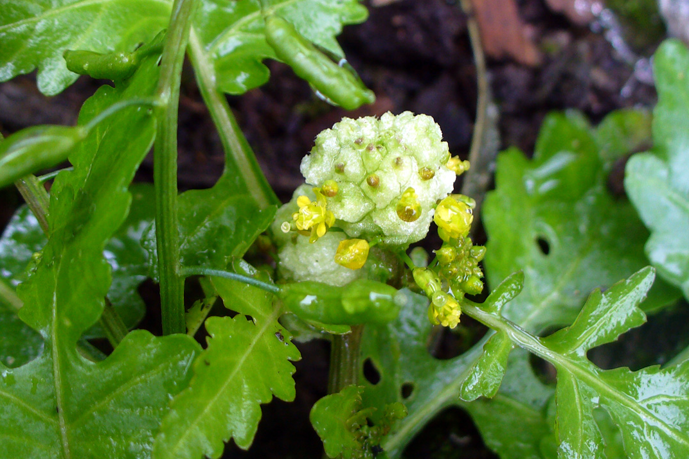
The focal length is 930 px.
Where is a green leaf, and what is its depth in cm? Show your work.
Pixel: (562, 222)
Endpoints: (549, 326), (574, 114)
Size in pixels = √((574 − 549)² + (326 − 114)²) = 213 px
Physical size ≈ 2.5 cm
Depth = focal length × physical size / size in pixels = 930 × 2.5 / 213 = 10.9 cm
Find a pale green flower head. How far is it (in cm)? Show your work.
Pixel: (382, 174)
Endpoints: (303, 160), (452, 187)
Size in pixels = √((452 − 303)² + (187 − 160)²) = 151 px
Physical size ≈ 1.2 cm
Depth = focal length × physical size / size in pixels = 930 × 1.2 / 151 = 7.4 cm
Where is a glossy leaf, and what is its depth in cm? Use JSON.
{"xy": [641, 413], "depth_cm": 8.2}
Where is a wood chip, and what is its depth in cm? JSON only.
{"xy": [493, 2], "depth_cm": 13.3}
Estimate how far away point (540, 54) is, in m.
0.131
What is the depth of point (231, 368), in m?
0.074
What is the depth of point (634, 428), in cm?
8.3
